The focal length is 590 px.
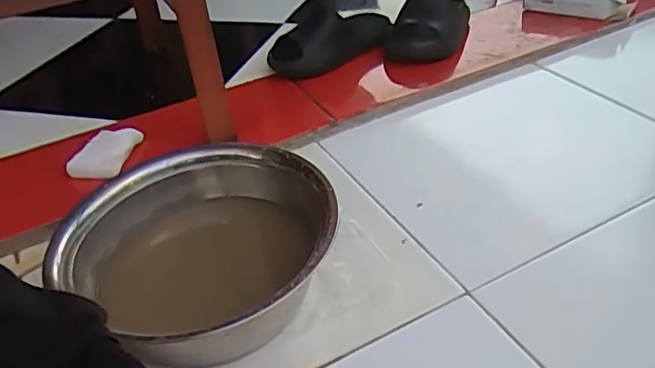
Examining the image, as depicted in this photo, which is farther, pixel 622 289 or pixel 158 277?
pixel 622 289

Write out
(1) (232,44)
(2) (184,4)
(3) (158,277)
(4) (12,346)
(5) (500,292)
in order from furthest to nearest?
(1) (232,44), (5) (500,292), (2) (184,4), (3) (158,277), (4) (12,346)

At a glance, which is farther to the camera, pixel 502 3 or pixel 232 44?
pixel 232 44

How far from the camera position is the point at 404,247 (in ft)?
2.07

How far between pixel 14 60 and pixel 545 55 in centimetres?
128.8

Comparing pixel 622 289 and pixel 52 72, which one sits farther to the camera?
pixel 52 72

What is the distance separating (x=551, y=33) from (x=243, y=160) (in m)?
0.66

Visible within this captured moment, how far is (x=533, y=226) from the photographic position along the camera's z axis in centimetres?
112.2

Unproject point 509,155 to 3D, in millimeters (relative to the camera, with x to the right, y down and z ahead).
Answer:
(330, -51, 1057)

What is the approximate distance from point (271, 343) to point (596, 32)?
32.08 inches

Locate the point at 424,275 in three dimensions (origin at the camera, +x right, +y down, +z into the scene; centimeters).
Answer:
(9.7, 9.2, 58.8)

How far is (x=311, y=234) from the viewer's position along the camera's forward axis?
2.118 ft

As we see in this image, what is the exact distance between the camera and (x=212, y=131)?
0.82 metres

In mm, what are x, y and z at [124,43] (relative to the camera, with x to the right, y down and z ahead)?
(-474, -329, 1373)

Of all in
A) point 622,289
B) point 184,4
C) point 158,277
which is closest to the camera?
point 158,277

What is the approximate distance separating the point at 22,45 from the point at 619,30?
1.36 meters

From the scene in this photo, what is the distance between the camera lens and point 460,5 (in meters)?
1.03

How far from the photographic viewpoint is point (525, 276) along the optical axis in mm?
929

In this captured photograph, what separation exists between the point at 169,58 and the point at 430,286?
0.74 metres

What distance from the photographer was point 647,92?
1.12 m

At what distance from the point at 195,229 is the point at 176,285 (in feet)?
0.20

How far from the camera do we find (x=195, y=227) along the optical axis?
0.65 meters

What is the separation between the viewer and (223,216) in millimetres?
655
